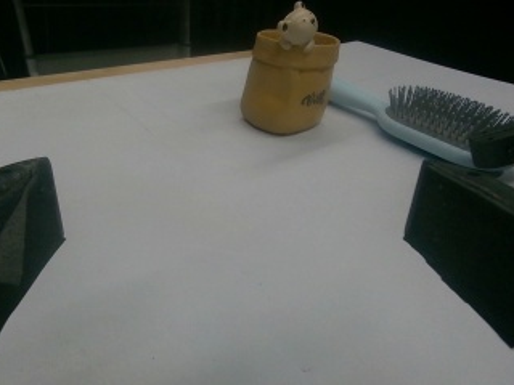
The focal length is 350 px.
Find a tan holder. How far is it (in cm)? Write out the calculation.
Position in the image: (283, 100)
Edges: (276, 134), (297, 46)
Size in the image = √((297 − 276)² + (134 − 46)²) = 90 px
Physical size ≈ 7.3 cm
Distance from the camera = focal length × physical size / size in the image = 350 × 7.3 / 90 = 28.4 cm
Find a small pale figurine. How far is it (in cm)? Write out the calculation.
Position in the image: (297, 28)
Edges: (278, 23), (316, 29)
Size in the image = √((316 − 278)² + (29 − 23)²) = 38 px
Physical size ≈ 2.9 cm
Distance from the camera = focal length × physical size / size in the image = 350 × 2.9 / 38 = 26.7 cm
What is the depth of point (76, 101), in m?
0.35
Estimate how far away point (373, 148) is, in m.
0.31
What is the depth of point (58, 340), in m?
0.14
